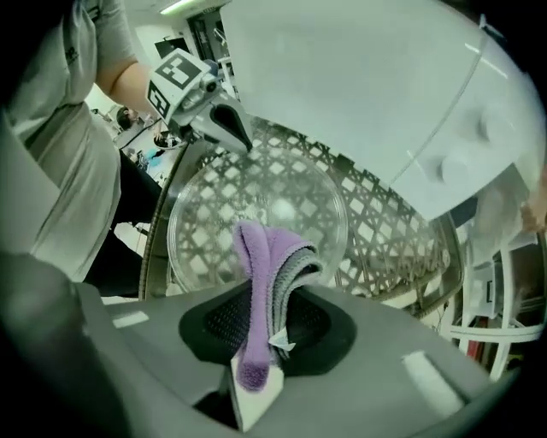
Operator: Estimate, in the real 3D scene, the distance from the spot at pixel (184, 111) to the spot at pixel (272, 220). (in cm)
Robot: 21.6
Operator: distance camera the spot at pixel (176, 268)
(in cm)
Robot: 16.8
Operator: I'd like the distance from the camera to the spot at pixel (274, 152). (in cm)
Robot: 24.4
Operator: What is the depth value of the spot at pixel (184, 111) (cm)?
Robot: 14.0
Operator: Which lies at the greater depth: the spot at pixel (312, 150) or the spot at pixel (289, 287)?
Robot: spot at pixel (312, 150)
